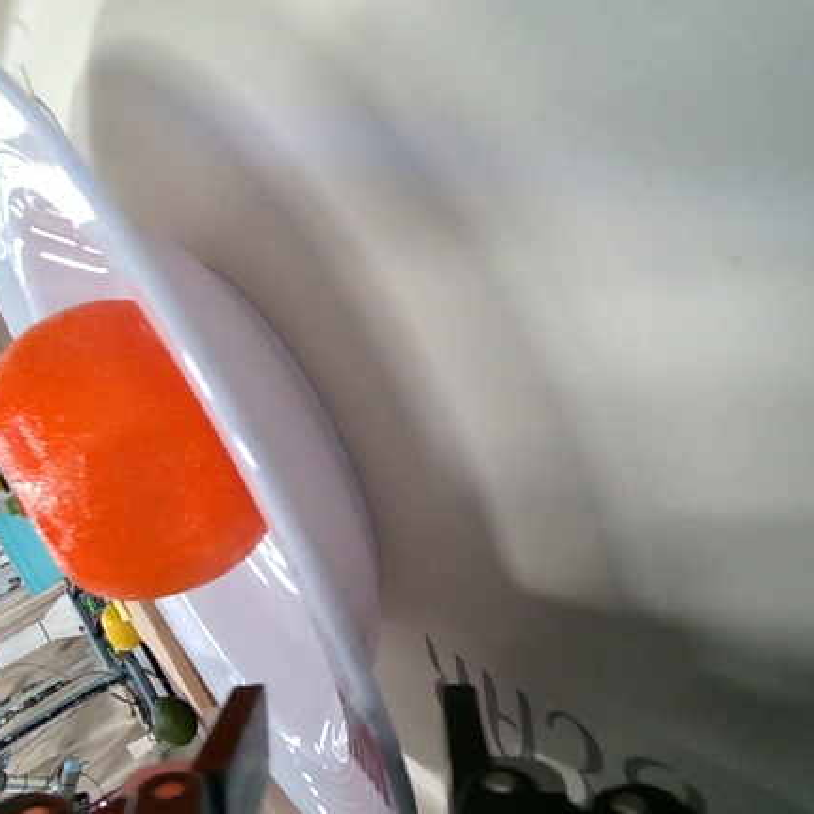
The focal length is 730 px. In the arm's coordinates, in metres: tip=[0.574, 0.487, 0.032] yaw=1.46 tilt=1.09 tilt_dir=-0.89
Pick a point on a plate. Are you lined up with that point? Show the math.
Plate: pixel (289, 622)
Going straight down, the gripper lands at: (444, 653)
Gap right in the image ≈ -0.057 m
Gap up in the image ≈ -0.046 m, after correcting for the viewing angle (in raw pixels, the point is above the landing spot)
Image right, in the arm's axes = (cos(yaw), sin(yaw)) = (cos(1.46), sin(1.46)) = (0.111, 0.994)
Image up, in the arm's axes = (-sin(yaw), cos(yaw)) = (-0.994, 0.111)
Move = gap right × image right + gap up × image up = -0.057 × (0.111, 0.994) + (-0.046) × (-0.994, 0.111) = (0.039, -0.062) m
Goal = tip + move = (0.574, 0.487) + (0.039, -0.062) = (0.613, 0.425) m
Length of the move = √(0.039² + (-0.062)²) = 0.073 m
Lined up (within 0.02 m)? 0.073 ≥ 0.02, so no
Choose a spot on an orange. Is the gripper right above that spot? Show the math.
Orange: pixel (108, 451)
Going straight down, the gripper lands at: (444, 653)
Gap right in the image ≈ -0.058 m
Gap up in the image ≈ 0.052 m
Image right, in the arm's axes = (cos(yaw), sin(yaw)) = (cos(1.46), sin(1.46)) = (0.111, 0.994)
Image up, in the arm's axes = (-sin(yaw), cos(yaw)) = (-0.994, 0.111)
Move = gap right × image right + gap up × image up = -0.058 × (0.111, 0.994) + 0.052 × (-0.994, 0.111) = (-0.058, -0.052) m
Goal = tip + move = (0.574, 0.487) + (-0.058, -0.052) = (0.516, 0.435) m
Length of the move = √((-0.058)² + (-0.052)²) = 0.078 m
Lined up (within 0.02 m)? 0.078 ≥ 0.02, so no
